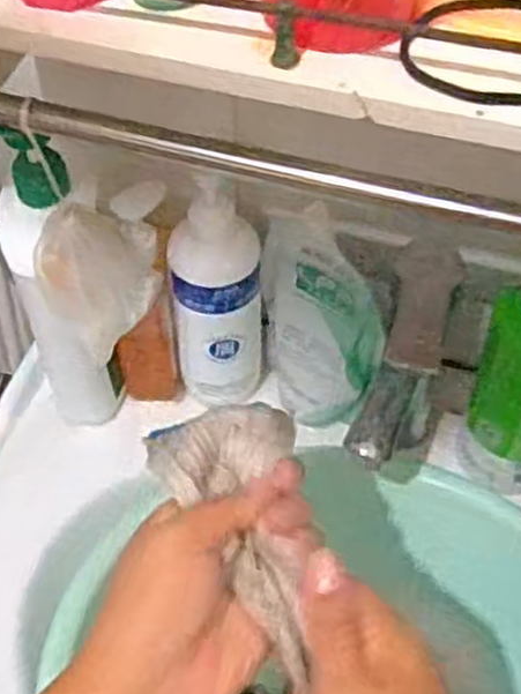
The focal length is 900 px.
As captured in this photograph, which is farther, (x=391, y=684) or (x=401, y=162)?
(x=401, y=162)

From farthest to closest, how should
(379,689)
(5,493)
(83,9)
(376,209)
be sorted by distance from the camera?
(5,493) > (376,209) > (83,9) > (379,689)

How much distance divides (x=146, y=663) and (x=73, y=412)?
1.179 ft

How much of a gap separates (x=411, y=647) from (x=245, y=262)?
0.292 metres

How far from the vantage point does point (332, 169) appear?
592 millimetres

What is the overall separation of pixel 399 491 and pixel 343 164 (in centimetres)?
25.3

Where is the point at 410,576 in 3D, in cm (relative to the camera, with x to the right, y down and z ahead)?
(11.0, 16.8, 70.2)

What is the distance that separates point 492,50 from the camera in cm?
39.1

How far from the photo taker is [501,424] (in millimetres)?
622

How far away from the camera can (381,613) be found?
0.399m

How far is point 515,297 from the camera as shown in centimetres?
57.7

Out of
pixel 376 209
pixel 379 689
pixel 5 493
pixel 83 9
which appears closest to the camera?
pixel 379 689

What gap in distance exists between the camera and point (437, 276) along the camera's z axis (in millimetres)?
575

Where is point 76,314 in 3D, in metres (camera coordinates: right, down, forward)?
(-0.113, -0.020, 0.546)

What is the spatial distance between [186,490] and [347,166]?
0.863ft

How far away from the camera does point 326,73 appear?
0.391 metres

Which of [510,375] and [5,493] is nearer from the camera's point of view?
[510,375]

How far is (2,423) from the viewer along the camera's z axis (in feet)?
2.366

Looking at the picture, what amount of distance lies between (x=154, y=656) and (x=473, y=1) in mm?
318

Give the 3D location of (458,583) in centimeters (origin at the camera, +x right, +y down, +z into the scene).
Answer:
(14.0, 16.6, 67.7)

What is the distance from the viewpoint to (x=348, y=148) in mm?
585

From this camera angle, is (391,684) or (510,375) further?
(510,375)

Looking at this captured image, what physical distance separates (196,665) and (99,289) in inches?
9.84
